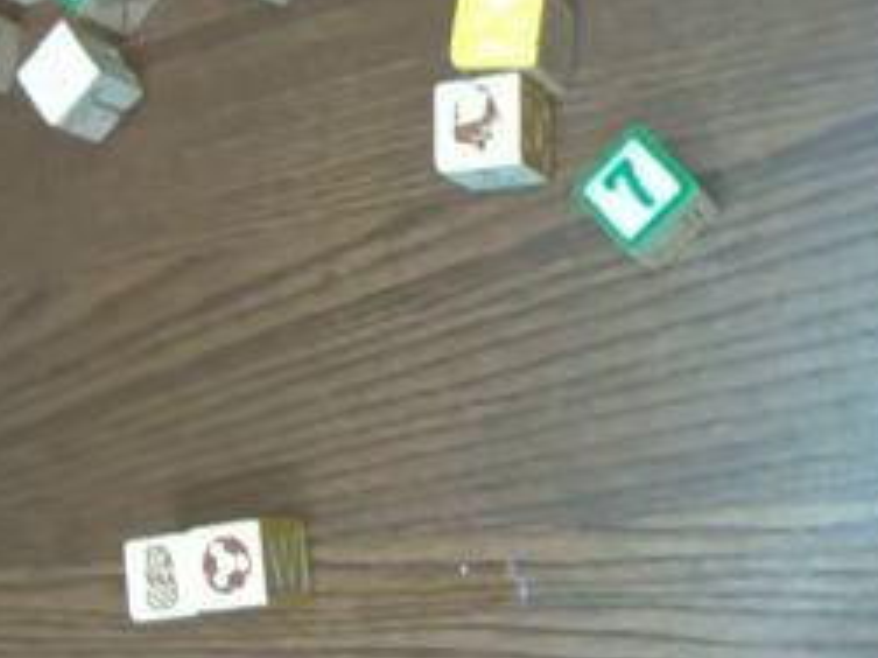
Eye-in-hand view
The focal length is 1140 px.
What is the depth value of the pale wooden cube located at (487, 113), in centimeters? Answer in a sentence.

The pale wooden cube located at (487, 113) appears at a camera distance of 36.8 centimeters.

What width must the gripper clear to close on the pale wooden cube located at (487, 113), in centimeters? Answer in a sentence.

For the pale wooden cube located at (487, 113), the width is 3.8 centimeters.

